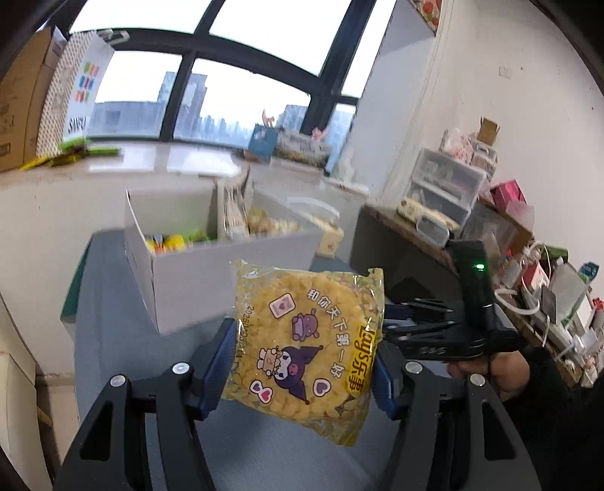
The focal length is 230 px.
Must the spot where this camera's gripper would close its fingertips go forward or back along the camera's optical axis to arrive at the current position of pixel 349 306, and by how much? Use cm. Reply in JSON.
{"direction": "back", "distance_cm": 3.2}

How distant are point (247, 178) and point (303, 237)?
0.529ft

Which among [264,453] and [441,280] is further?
[441,280]

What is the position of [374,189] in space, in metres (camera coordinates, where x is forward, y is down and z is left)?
(0.890, -0.296, -0.316)

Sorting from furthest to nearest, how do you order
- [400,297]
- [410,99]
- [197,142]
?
[400,297], [197,142], [410,99]

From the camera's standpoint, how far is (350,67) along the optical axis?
930 mm

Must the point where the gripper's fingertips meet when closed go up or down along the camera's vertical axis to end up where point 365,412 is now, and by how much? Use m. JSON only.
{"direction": "down", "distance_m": 0.032}

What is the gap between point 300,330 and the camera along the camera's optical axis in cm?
10.1

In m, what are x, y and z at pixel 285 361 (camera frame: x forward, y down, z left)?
(0.096, 0.044, 0.006)

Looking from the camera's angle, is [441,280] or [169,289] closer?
[169,289]

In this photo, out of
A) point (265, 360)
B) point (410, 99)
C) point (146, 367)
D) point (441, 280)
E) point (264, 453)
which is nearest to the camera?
point (265, 360)

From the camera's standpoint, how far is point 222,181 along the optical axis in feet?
1.26

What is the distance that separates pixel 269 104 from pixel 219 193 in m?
0.87

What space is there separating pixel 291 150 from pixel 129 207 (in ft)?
2.50

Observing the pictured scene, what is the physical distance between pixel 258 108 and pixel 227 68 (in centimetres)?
26.5

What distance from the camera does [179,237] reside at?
33.1cm

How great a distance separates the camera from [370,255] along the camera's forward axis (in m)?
1.10

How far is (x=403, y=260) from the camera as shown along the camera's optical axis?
4.573 feet

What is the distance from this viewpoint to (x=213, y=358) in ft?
0.26

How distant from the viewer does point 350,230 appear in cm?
89.1

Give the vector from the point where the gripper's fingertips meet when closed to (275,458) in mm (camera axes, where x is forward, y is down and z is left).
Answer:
(35, 157, 21)

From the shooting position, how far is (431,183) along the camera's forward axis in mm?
870

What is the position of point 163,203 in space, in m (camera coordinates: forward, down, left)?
(0.351, -0.103, 0.237)

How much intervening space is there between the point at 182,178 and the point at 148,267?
0.31 meters

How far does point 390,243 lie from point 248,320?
118.5 cm

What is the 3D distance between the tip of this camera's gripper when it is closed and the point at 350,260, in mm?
914
